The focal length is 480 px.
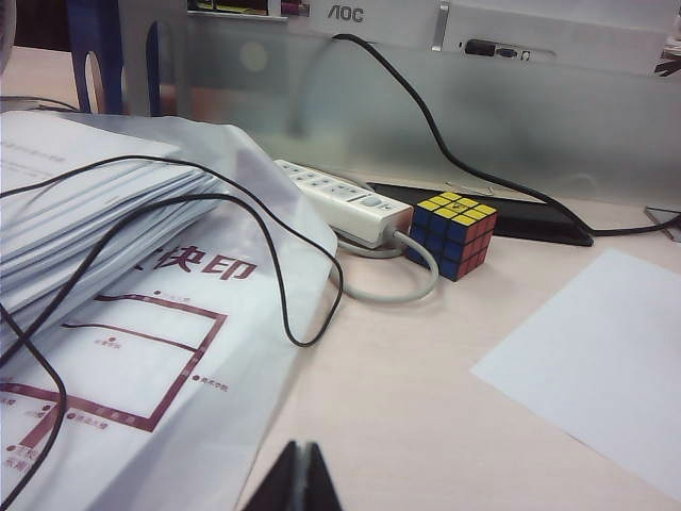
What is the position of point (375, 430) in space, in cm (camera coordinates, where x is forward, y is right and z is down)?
(28.8, 1.5, 10.4)

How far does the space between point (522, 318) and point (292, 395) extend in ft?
0.686

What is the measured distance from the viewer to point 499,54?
0.720 metres

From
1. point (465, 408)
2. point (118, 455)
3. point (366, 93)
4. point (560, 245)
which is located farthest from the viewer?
point (366, 93)

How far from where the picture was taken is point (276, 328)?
1.066ft

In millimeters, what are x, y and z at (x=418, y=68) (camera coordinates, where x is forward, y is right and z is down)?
(597, 85, -232)

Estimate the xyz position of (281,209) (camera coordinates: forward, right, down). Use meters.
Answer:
(0.421, -0.060, -0.042)

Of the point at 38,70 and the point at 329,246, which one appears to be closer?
the point at 329,246

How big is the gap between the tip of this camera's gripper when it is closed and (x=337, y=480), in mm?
181

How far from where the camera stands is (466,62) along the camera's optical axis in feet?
1.936

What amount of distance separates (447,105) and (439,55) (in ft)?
0.202

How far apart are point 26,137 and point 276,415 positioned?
0.336 m

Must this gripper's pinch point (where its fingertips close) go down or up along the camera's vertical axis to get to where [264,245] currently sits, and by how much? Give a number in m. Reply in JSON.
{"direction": "up", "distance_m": 0.047}

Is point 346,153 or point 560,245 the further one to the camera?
point 346,153

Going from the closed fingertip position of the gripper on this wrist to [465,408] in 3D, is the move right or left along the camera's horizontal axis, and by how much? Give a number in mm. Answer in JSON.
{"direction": "right", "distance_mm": 84}

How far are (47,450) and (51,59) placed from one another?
1.104 m

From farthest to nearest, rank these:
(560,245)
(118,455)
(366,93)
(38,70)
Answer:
1. (38,70)
2. (366,93)
3. (560,245)
4. (118,455)

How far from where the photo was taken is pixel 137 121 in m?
0.484

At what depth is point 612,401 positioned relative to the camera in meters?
0.329

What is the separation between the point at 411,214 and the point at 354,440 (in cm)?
24.4

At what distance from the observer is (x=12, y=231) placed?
0.967ft

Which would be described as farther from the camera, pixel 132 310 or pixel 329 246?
pixel 329 246

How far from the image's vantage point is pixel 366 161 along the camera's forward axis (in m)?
0.666

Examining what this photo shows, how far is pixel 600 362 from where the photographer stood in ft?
1.194

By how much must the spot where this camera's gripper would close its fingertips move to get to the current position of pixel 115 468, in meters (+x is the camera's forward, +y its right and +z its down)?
(0.130, -0.099, 0.061)

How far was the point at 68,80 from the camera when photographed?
2.985ft

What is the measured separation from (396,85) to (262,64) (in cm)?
17.0
